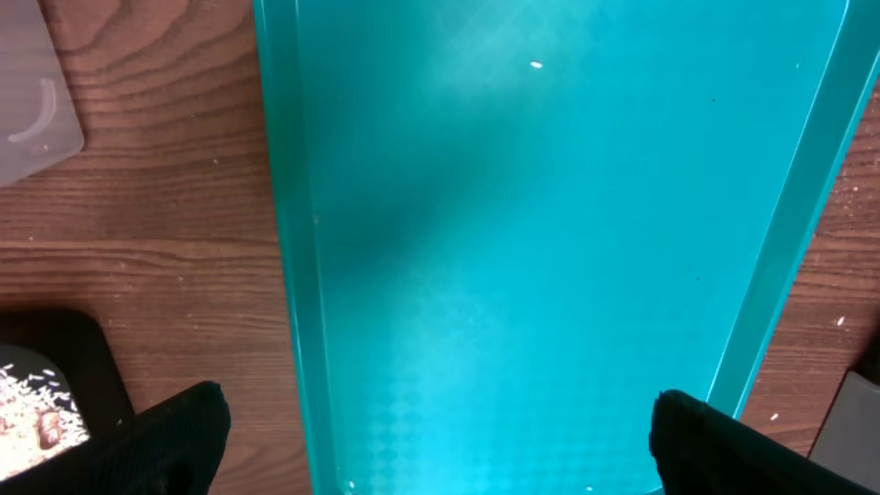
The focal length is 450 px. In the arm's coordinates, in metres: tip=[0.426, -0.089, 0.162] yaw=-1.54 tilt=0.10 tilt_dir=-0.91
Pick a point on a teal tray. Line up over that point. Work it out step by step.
Teal tray: at (557, 160)
Spot straight below the gripper: (416, 193)
Offset right in the image ~ 0.077 m
Offset up in the image ~ 0.019 m
Image right, in the arm's axes = (cos(yaw), sin(yaw)) = (cos(-1.54), sin(-1.54)) = (0.031, -1.000)
Image up, in the arm's axes = (-sin(yaw), cos(yaw)) = (1.000, 0.031)
Move = offset right * image right + offset up * image up = 0.077 * (0.031, -1.000) + 0.019 * (1.000, 0.031) = (0.021, -0.076) m
Goal = tip + move = (0.426, -0.089) + (0.021, -0.076) = (0.447, -0.165) m
Distance to move = sqrt(0.021**2 + (-0.076)**2) = 0.079 m
Lined up before the move (within 0.02 m)? 0.079 >= 0.02, so no
